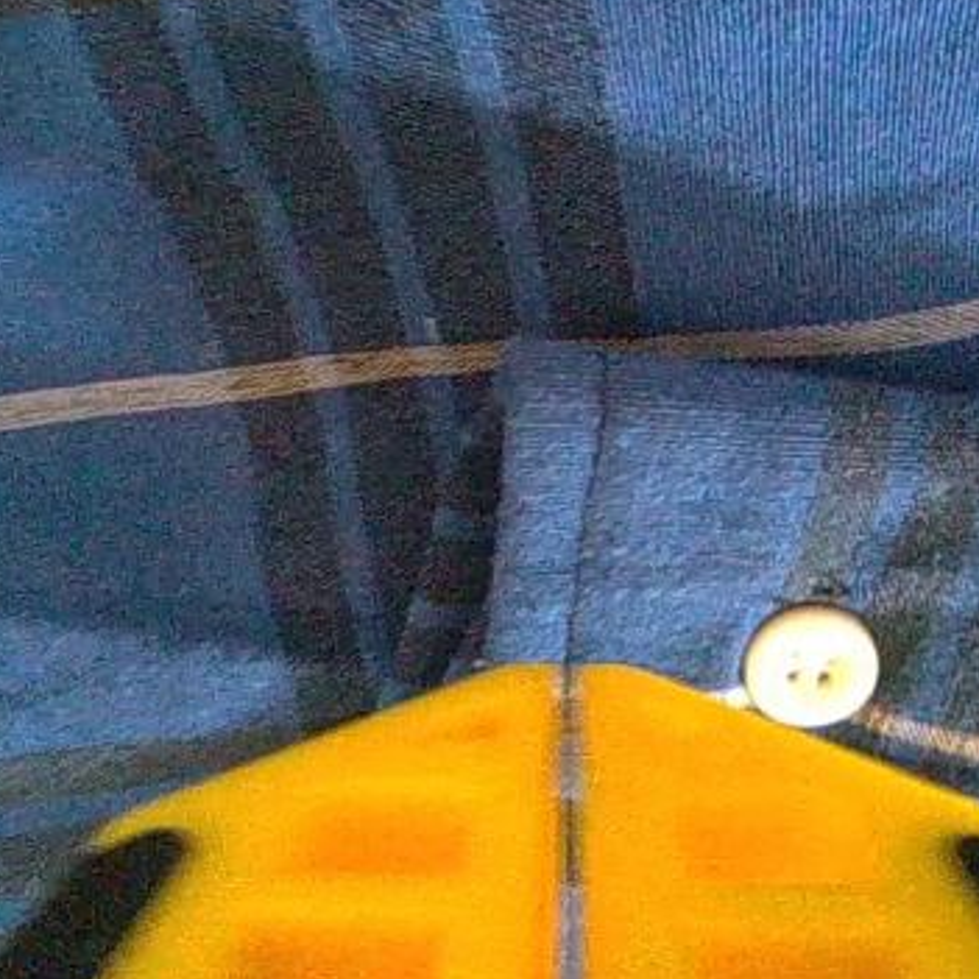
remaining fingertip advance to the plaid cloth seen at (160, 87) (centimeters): 1.8
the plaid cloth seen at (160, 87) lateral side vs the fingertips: left
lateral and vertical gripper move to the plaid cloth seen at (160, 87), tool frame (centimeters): left by 3.3, then up by 5.0
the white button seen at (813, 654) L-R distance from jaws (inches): right by 0.9
